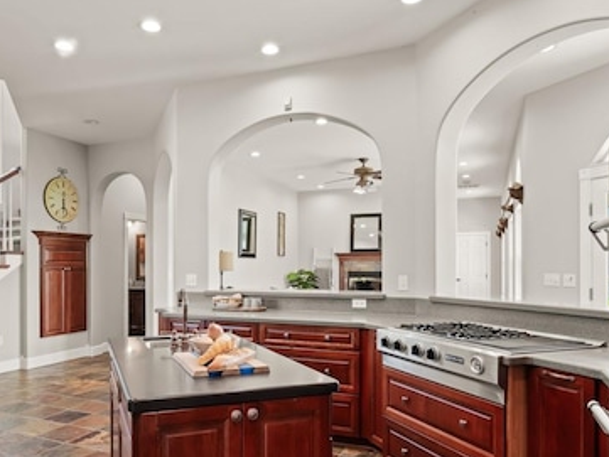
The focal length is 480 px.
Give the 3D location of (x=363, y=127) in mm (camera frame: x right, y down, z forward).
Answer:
(483, -850, 4247)

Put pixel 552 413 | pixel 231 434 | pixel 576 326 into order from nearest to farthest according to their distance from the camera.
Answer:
pixel 231 434 < pixel 552 413 < pixel 576 326

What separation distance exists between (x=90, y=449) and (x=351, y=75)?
3.63 metres

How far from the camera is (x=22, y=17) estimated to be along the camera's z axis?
3.39 meters

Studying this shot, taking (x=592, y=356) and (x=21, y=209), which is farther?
(x=21, y=209)

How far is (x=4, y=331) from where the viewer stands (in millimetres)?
5628

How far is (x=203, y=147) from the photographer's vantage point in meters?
4.66

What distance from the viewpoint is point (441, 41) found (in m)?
3.81

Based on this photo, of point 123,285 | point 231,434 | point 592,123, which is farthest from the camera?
point 123,285

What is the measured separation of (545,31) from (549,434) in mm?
2240

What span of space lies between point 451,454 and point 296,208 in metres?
8.38

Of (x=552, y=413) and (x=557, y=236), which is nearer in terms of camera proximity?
(x=552, y=413)

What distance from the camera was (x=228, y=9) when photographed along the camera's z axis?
11.3 ft

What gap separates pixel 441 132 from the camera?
3770 mm

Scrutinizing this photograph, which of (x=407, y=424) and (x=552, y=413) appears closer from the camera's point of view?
(x=552, y=413)

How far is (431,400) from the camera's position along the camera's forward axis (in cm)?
263

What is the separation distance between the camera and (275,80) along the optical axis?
14.8 ft

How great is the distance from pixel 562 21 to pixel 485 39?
58 centimetres

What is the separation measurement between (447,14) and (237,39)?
5.15 ft

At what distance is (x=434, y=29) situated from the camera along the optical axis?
152 inches

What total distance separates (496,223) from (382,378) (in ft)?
27.6

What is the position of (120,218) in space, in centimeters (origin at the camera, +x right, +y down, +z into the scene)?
(-286, -14, 730)

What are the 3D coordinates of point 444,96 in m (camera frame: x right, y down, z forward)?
(1.01, -0.96, 3.74)
